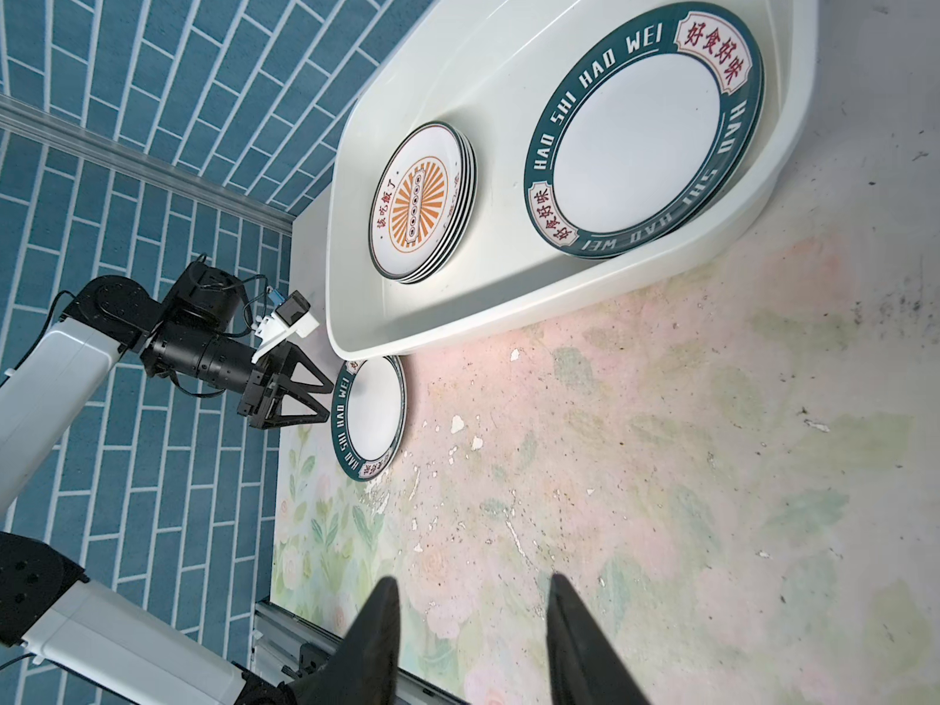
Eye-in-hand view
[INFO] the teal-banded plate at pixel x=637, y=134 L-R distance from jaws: 14 cm to the right.
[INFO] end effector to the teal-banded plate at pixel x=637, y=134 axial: 30 cm.
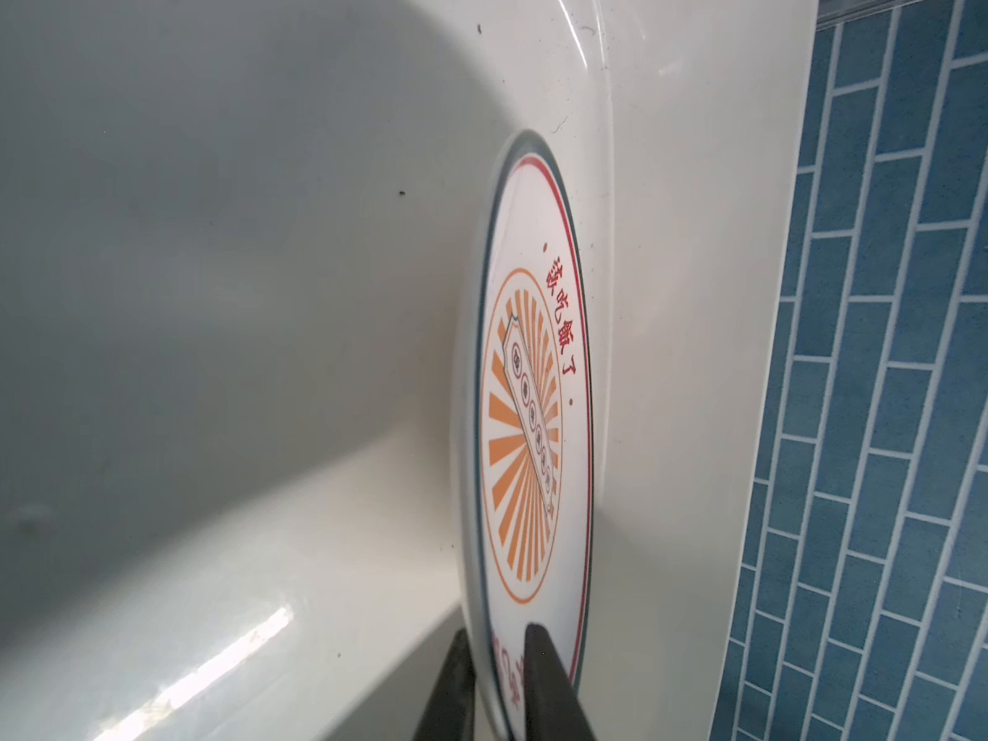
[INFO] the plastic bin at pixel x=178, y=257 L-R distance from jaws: 6 cm to the left.
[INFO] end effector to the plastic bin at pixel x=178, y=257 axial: 2 cm.
